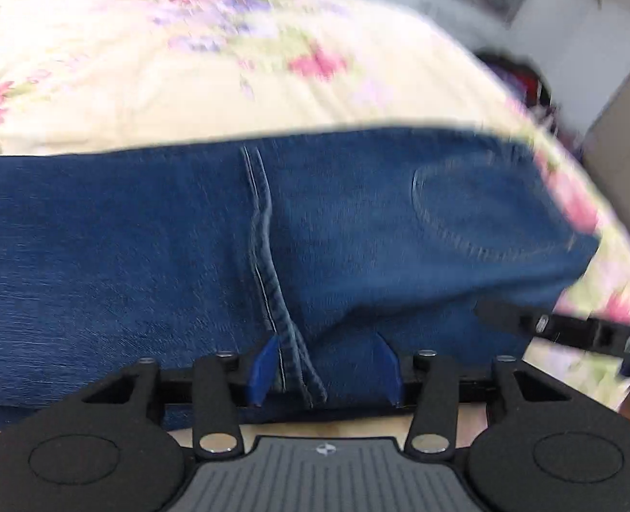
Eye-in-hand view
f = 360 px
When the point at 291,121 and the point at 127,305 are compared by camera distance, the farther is the point at 291,121.
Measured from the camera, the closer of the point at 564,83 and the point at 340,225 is the point at 340,225.
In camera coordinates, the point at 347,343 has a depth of 215 mm.
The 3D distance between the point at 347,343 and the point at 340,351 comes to 7 mm.
